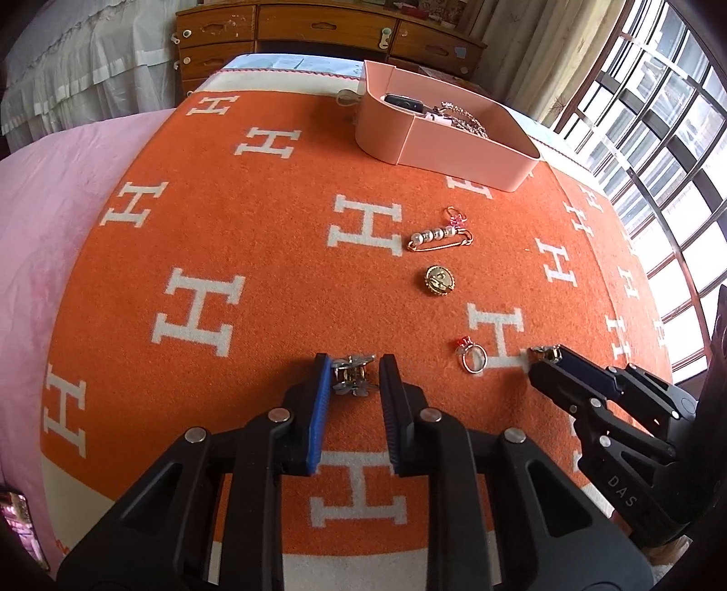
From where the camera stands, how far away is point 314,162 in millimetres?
195

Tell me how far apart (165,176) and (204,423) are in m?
0.177

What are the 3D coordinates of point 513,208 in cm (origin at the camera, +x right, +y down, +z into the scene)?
(14.3, -7.0, 22.1)

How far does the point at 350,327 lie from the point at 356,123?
173 millimetres

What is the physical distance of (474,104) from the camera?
261 millimetres

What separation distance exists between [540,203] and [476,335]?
19.0 centimetres

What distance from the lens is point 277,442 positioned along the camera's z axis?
0.070m

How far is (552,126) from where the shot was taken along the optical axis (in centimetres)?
52.3

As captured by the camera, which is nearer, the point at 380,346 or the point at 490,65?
the point at 380,346

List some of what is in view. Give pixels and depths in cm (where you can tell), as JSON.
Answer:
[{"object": "red-stone ring", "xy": [473, 359]}, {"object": "pink box", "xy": [455, 146], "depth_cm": 19.3}, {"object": "gold round brooch", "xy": [439, 281], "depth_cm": 15.8}, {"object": "pink sheet", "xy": [55, 205]}, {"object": "pearl pin", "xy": [439, 236], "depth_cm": 17.6}, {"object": "orange blanket", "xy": [273, 255], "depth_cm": 15.1}]

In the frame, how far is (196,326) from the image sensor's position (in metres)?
0.124

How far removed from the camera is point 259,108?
0.224m

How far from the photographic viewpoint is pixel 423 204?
0.194m

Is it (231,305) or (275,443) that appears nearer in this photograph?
(275,443)

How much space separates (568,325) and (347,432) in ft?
0.594

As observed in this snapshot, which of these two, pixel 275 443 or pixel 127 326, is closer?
pixel 275 443

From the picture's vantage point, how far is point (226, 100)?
8.91 inches

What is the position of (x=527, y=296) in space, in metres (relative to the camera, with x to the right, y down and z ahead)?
(0.123, 0.008, 0.174)
